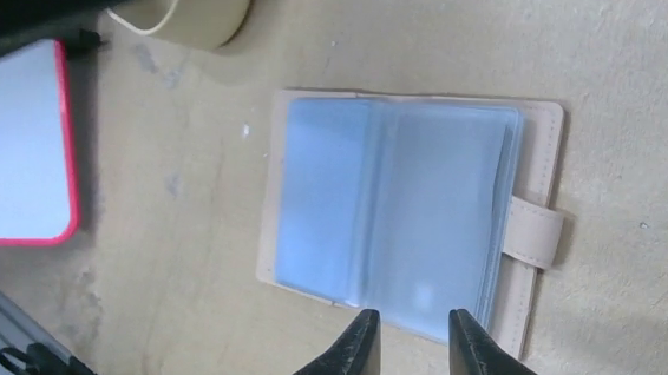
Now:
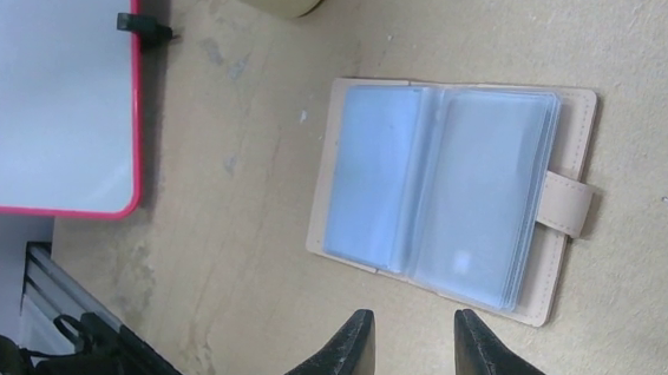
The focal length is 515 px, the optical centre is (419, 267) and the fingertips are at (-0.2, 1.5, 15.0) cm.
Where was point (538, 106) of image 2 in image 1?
[499, 124]
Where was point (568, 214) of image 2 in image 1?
[537, 244]
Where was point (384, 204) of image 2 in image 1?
[336, 231]
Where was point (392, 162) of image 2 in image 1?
[342, 184]
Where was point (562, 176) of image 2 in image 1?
[528, 202]
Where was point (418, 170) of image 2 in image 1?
[371, 194]
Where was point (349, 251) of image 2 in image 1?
[303, 282]
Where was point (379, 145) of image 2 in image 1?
[327, 166]
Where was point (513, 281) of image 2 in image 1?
[482, 316]
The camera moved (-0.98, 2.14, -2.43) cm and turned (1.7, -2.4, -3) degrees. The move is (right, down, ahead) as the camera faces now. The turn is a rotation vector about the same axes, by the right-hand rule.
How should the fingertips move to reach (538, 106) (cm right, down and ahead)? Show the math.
Same point in image 1: (499, 124)
Lens distortion: small
Without the rotation = (499, 124) rotated by (-1.7, 2.4, 3) degrees = (528, 144)
Parallax in y = 144 − 106 = 38 px
Pixels from centre = 144 − 267 = -123 px
Depth = (focal length × move down − pixels from centre × move ahead) ÷ parallax = (515 × 2.14 − (-123) × (-2.43)) ÷ 38 = (1102.1 − 298.89) ÷ 38 = 803.21 ÷ 38 = 21.1 cm
Right of the camera = (x − centre x) × depth ÷ focal length = (538 − 419) × 21.1 ÷ 515 = 4.9 cm
Down from the camera = (y − centre y) × depth ÷ focal length = (106 − 267) × 21.1 ÷ 515 = -6.6 cm
Offset = (right, down, depth) − fingertips = (4.9, -6.6, 21.1) − (-0.2, 1.5, 15.0) = (5.1, -8.1, 6.1) cm
Between the fingers? no
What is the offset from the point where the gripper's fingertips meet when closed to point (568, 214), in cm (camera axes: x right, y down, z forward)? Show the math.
Same point in image 1: (537, 244)
Lens distortion: small
Without the rotation = (537, 244) rotated by (-1.7, 2.4, 3) degrees = (560, 266)
Parallax in y = 266 − 214 = 52 px
Pixels from centre = 266 − 267 = -1 px
Depth = (focal length × move down − pixels from centre × move ahead) ÷ parallax = (515 × 2.14 − (-1) × (-2.43)) ÷ 52 = (1102.1 − 2.43) ÷ 52 = 1099.67 ÷ 52 = 21.1 cm
Right of the camera = (x − centre x) × depth ÷ focal length = (568 − 419) × 21.1 ÷ 515 = 6.1 cm
Down from the camera = (y − centre y) × depth ÷ focal length = (214 − 267) × 21.1 ÷ 515 = -2.2 cm
Offset = (right, down, depth) − fingertips = (6.1, -2.2, 21.1) − (-0.2, 1.5, 15.0) = (6.3, -3.7, 6.1) cm
Between the fingers? no
